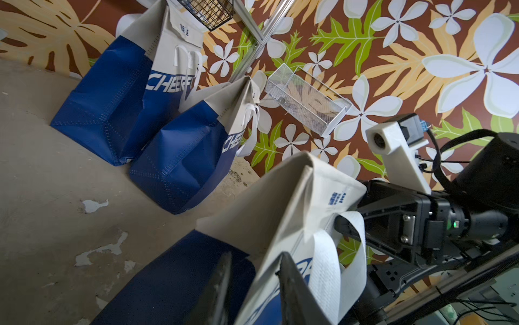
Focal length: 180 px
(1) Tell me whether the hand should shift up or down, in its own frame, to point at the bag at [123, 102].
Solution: In the tool frame, the vertical direction toward the bag at [123, 102] is up.
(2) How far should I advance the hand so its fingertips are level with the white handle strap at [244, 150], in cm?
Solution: 31.0 centimeters along the approach axis.
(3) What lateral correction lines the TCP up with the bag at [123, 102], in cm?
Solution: It comes to 23.1 centimeters left.
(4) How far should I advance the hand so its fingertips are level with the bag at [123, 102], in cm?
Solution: The bag at [123, 102] is 25.9 centimeters ahead.
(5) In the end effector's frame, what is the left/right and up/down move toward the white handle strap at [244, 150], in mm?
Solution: To center the white handle strap at [244, 150] on the tool axis, the gripper moves 30 millimeters left and 80 millimeters down.
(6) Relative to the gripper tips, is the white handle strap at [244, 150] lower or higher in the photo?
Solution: In the photo, the white handle strap at [244, 150] appears higher than the gripper tips.
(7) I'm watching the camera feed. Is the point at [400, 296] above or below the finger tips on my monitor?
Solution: In the 2D image, the point at [400, 296] is below the finger tips.
